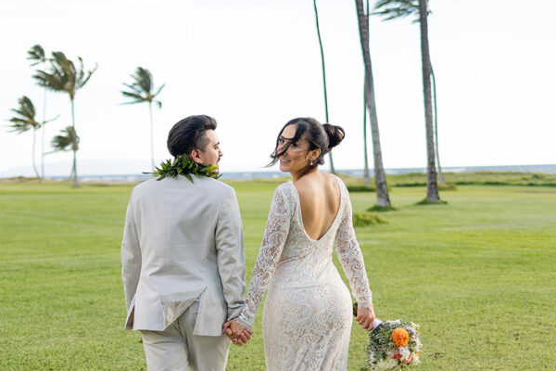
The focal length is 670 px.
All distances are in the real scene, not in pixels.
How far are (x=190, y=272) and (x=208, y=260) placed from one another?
0.36 feet

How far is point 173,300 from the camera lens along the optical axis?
3009 mm

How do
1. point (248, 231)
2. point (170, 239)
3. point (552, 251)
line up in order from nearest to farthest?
point (170, 239) < point (552, 251) < point (248, 231)

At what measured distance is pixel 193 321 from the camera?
3.06 metres

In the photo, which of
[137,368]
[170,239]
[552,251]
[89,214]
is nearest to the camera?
[170,239]

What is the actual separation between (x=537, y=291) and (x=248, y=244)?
6.78m

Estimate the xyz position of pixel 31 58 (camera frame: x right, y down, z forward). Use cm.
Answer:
(-2369, -1219, 6353)

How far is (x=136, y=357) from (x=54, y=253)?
315 inches

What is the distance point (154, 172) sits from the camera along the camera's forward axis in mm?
3093

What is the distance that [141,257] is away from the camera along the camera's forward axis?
3.22 metres

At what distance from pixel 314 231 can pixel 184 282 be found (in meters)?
0.65

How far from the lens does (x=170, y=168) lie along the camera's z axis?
10.1 feet

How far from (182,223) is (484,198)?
30.7m

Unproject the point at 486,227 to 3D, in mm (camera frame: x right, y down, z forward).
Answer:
(5617, 1175, 18727)

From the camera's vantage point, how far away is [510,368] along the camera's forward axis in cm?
562

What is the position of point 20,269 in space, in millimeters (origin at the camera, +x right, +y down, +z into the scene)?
(-4327, 1402, 10841)

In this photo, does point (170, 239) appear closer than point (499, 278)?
Yes

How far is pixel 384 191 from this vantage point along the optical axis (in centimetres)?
2558

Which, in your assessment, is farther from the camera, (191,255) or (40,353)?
(40,353)

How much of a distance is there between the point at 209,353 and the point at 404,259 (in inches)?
380

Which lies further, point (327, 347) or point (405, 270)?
point (405, 270)

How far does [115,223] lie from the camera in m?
19.7

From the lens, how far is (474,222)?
2045 centimetres
